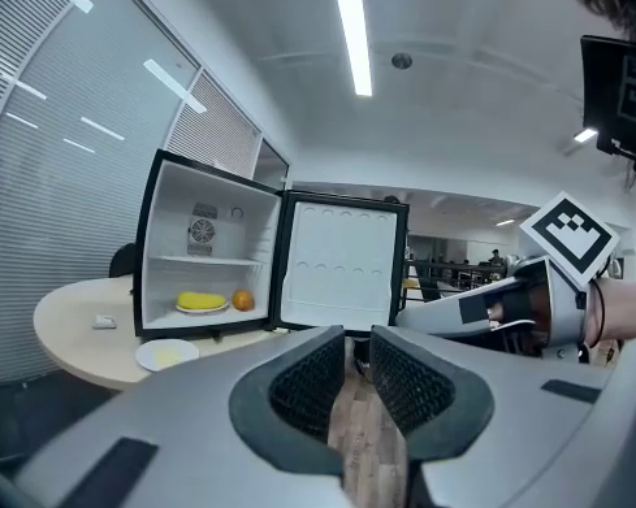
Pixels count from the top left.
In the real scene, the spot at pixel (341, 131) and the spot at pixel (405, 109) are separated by 45.0 inches, point to point.
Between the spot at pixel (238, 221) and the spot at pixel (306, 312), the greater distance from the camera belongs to the spot at pixel (238, 221).
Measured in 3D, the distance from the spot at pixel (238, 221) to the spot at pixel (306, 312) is 17.4 inches.
